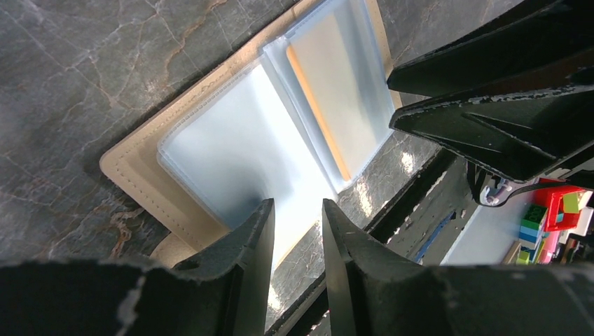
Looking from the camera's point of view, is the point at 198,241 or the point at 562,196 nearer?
the point at 198,241

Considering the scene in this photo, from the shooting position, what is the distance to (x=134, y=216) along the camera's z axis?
0.114 m

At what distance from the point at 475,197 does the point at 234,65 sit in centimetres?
35.1

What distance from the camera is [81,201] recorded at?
0.101m

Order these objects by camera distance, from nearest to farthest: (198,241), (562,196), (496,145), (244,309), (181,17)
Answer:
(244,309)
(181,17)
(198,241)
(496,145)
(562,196)

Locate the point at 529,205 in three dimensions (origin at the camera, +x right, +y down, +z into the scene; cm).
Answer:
(51.1, 8.1, 67.6)

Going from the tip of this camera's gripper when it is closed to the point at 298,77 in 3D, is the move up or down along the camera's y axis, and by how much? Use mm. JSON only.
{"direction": "up", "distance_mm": 60}

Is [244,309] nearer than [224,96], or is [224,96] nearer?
[244,309]

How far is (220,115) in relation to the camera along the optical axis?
119 millimetres

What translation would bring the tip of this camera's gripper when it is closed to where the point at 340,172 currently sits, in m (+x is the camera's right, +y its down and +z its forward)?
(0.024, -0.016, 0.026)

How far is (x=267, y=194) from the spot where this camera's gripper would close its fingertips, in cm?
1.6

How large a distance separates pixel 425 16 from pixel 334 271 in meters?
0.205

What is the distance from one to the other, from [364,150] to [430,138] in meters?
0.038

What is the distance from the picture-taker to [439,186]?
30.3 centimetres

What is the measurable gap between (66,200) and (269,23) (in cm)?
10.4

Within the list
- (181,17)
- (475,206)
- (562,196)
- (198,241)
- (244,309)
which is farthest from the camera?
(562,196)

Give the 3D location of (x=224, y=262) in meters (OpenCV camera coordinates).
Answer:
(-0.020, 0.023, 0.076)

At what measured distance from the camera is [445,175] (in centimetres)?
30.8

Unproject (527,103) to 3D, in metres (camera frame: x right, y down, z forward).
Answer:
(0.106, -0.031, 0.141)

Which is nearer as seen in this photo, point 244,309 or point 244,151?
point 244,309

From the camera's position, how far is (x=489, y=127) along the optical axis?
15.4 centimetres

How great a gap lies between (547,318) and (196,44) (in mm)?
123

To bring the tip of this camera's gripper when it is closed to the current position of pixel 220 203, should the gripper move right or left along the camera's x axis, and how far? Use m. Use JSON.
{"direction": "left", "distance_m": 0.033}

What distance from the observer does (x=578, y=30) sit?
0.477ft

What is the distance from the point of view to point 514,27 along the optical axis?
14.8 cm

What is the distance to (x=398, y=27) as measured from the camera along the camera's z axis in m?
0.199

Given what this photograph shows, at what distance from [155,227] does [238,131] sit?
5.1cm
